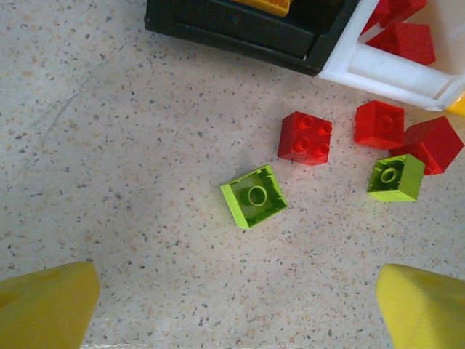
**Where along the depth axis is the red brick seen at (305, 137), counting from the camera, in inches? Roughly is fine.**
Somewhere near 8 in.

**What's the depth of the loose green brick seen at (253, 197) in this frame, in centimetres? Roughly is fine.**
About 19 cm.

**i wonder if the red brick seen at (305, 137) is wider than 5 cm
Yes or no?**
No

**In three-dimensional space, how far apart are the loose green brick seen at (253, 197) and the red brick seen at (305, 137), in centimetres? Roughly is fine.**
Best guess: 6 cm.

